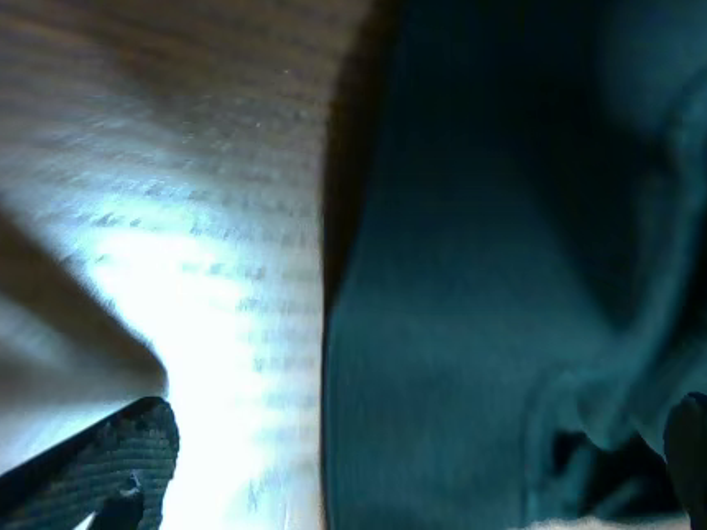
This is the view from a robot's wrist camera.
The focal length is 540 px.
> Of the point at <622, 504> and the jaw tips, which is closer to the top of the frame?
The jaw tips are closer to the top edge than the point at <622, 504>.
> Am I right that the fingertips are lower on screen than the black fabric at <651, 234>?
Yes.
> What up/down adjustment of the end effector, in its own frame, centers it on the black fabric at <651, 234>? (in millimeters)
On the wrist cam picture, the black fabric at <651, 234> is away from where the fingers aim, vertically, by 18 mm up.
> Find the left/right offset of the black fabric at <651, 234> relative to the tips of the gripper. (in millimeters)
The side-to-side move that centers the gripper on the black fabric at <651, 234> is 53 mm to the right.
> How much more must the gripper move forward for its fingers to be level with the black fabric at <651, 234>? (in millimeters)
Measured along the approach axis, the fingertips are short of the black fabric at <651, 234> by 39 mm.
